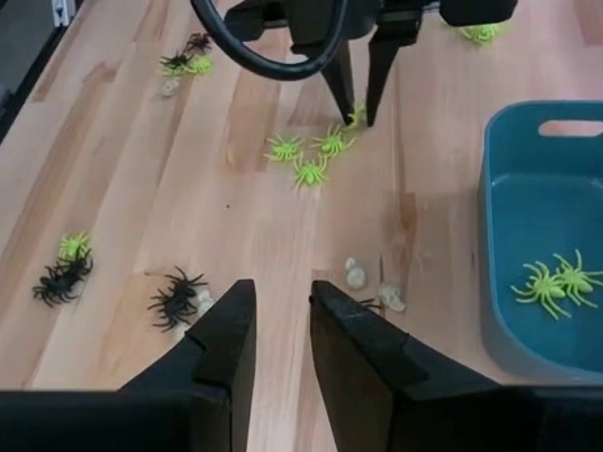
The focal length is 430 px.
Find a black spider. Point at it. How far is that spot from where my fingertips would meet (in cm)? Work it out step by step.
Where the fingertips would meet: at (292, 304), depth ≈ 10.9 cm
Black spider: at (54, 289), depth ≈ 31.3 cm
Forward = object depth − fingertip depth = 31.3 − 10.9 = 20.4 cm
Right of the fingertips ≈ -15.6 cm
Down from the fingertips ≈ 2.4 cm
Straight-line distance = √(forward² + right² + down²) = √(20.4² + (-15.6)² + 2.4²) = 25.8 cm
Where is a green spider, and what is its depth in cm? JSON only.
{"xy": [546, 289], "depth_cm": 24.0}
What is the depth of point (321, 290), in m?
0.100
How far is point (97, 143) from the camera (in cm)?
38.8
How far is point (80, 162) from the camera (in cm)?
37.9
